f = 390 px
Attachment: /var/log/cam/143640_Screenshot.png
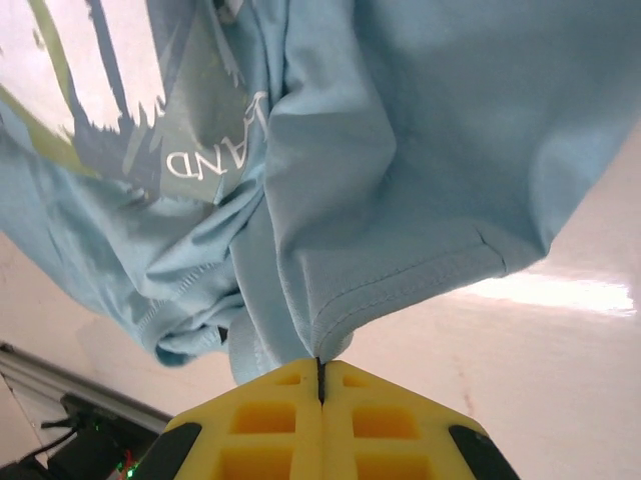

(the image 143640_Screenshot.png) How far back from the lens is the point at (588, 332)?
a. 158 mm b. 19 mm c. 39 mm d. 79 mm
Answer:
a.
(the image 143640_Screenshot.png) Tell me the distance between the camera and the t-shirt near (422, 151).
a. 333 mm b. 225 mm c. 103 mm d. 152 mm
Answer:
d.
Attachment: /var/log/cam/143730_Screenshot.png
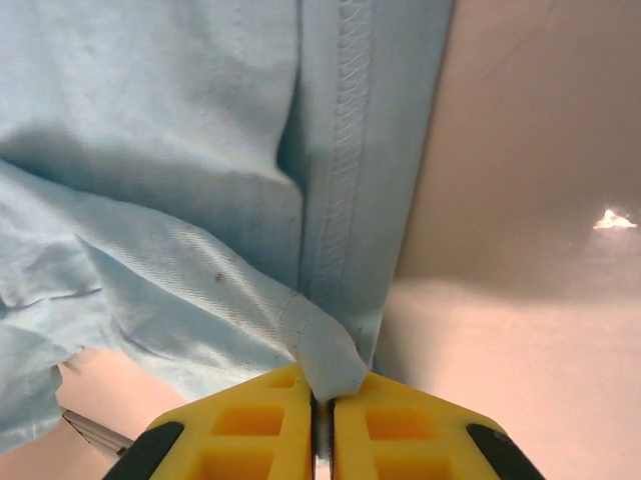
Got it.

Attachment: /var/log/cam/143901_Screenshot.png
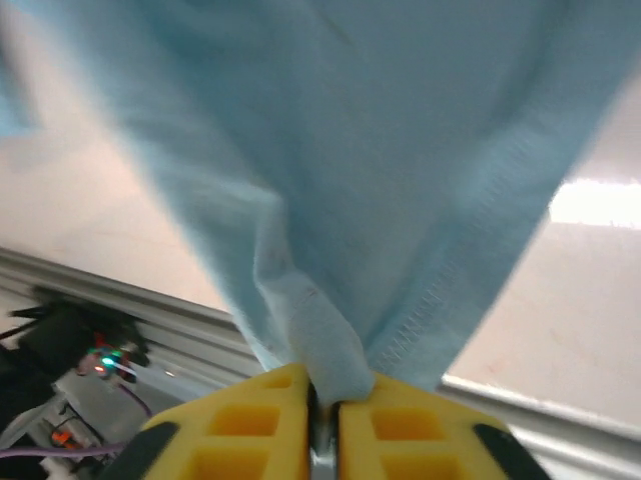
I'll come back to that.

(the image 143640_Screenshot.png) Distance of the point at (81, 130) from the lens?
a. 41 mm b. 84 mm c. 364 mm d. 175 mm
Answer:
d.
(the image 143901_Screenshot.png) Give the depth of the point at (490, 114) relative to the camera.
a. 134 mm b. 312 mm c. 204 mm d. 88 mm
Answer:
a.
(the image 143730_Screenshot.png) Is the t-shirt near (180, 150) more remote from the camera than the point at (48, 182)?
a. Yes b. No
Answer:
b.
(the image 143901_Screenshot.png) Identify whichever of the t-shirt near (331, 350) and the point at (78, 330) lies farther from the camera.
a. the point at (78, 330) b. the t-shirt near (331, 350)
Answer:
a.
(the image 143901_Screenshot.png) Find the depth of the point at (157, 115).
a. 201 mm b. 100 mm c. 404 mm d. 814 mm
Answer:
a.
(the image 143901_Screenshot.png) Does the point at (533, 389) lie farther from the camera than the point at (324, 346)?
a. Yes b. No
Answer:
a.
